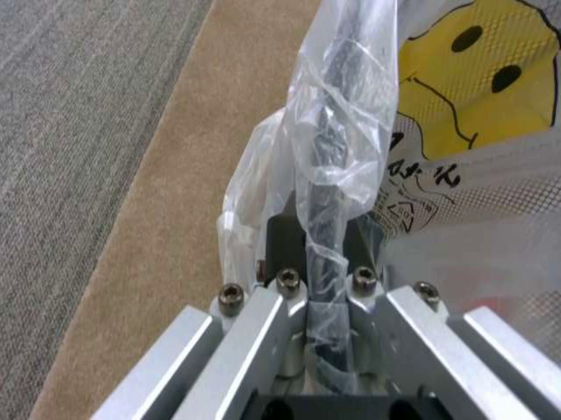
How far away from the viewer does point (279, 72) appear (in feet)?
2.009

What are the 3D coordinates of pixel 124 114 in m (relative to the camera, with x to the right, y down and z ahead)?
(-0.270, -0.129, 0.494)

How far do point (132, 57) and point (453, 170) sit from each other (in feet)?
1.865

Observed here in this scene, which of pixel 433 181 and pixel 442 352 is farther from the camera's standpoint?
pixel 433 181

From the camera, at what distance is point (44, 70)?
1.602 feet

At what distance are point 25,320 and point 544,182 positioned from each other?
52.2 cm

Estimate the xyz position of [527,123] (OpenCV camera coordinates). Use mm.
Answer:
(145, -39, 165)

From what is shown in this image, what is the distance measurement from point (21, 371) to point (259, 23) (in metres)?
0.628

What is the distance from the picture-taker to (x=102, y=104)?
19.34 inches

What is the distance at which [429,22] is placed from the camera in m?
0.167

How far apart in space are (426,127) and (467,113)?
0.089 ft

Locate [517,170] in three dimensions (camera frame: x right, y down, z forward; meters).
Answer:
(0.153, -0.021, 0.181)

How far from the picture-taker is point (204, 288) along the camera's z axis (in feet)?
1.335

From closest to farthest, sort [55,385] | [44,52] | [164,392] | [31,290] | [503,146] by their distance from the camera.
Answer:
[164,392], [503,146], [55,385], [31,290], [44,52]

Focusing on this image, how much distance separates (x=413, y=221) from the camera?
10.13 inches

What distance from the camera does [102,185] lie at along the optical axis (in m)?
0.438

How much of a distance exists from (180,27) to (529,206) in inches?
24.90

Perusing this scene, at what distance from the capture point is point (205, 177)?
1.562 ft

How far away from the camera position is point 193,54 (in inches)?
22.74

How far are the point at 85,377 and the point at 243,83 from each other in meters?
0.450

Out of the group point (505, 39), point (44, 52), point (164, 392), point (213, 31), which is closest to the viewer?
point (164, 392)

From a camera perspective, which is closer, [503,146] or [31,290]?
[503,146]

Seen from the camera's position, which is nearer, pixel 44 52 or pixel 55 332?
pixel 55 332
